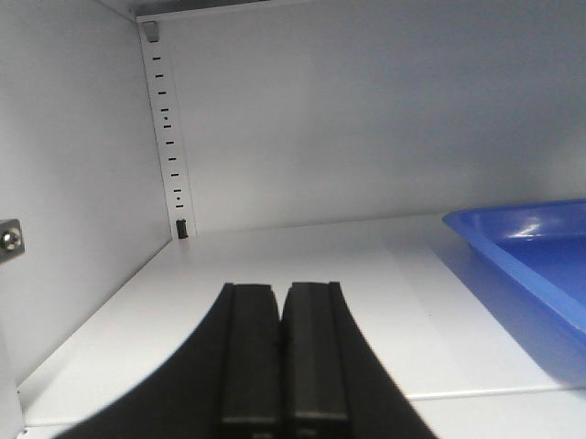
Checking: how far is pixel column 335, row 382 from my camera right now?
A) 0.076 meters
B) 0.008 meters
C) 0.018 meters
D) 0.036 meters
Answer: A) 0.076 meters
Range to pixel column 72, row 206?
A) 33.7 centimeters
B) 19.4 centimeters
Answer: A) 33.7 centimeters
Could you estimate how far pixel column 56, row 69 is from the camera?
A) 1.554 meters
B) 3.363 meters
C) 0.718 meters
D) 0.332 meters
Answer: D) 0.332 meters
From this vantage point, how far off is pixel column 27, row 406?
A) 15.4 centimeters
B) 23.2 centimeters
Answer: B) 23.2 centimeters
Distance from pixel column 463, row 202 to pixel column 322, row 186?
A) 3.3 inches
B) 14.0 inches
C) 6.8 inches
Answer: C) 6.8 inches
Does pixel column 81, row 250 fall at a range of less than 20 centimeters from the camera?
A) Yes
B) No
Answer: B) No
